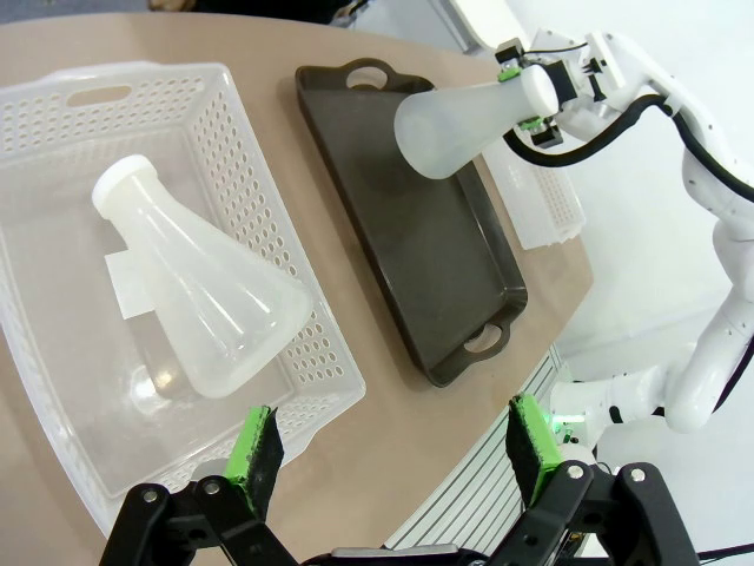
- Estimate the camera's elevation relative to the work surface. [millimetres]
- 321mm
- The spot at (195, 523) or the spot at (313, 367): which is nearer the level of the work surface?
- the spot at (313, 367)
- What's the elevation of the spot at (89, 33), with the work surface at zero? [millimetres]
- 0mm
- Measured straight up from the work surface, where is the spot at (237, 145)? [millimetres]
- 58mm
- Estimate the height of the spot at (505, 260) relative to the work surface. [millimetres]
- 18mm
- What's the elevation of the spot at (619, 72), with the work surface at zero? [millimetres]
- 297mm
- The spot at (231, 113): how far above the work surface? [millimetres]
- 67mm
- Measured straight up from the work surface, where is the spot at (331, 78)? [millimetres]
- 17mm
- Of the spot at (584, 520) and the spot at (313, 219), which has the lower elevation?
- the spot at (313, 219)
